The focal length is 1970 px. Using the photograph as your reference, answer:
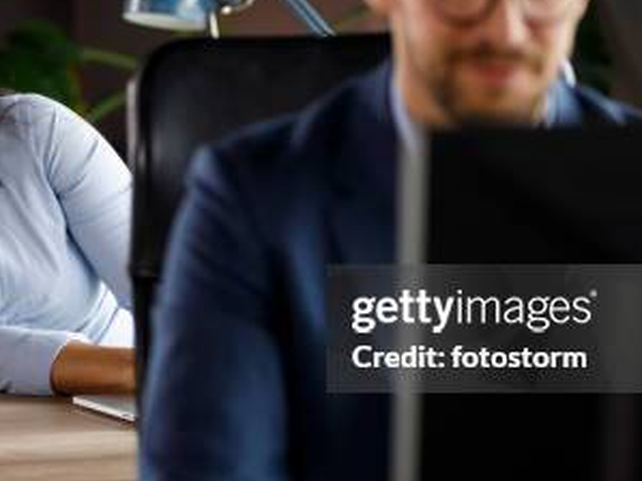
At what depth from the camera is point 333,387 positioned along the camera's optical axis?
1325mm

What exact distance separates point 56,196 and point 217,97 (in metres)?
0.73

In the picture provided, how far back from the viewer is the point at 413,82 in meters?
1.32

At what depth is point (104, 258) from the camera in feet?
8.10

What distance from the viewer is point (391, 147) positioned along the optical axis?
1.36m

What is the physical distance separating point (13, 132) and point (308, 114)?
1.19 m

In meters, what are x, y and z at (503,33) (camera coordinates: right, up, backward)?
(0.12, 0.13, -1.26)

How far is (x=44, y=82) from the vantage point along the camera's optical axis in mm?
5094

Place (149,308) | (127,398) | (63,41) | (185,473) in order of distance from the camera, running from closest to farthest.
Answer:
(185,473) → (149,308) → (127,398) → (63,41)

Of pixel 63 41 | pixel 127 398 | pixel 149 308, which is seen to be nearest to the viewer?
pixel 149 308

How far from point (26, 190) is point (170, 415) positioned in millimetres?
1208

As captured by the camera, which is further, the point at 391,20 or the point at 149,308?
the point at 149,308

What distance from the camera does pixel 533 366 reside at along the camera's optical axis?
1.13 metres

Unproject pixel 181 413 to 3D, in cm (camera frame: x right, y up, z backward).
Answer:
(-9, -11, -130)

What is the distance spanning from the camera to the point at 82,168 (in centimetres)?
246

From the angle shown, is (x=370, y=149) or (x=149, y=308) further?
(x=149, y=308)

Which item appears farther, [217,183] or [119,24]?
[119,24]

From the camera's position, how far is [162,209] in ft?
5.84

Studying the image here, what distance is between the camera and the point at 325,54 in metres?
1.83

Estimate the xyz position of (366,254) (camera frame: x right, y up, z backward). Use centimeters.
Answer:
(3, -1, -132)

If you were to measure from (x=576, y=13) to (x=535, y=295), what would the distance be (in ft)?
0.92

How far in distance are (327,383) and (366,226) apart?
11 cm

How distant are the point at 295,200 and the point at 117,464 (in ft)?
2.13
